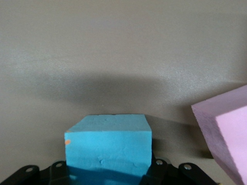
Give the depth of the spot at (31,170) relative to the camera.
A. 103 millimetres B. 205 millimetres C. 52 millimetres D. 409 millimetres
A
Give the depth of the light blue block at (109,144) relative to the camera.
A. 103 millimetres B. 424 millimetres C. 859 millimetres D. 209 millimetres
A
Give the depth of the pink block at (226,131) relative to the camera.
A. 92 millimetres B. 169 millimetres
A
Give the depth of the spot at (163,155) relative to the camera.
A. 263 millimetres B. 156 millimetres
B
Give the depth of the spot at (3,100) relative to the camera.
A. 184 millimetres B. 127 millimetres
A
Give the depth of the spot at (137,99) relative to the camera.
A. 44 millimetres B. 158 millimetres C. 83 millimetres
B
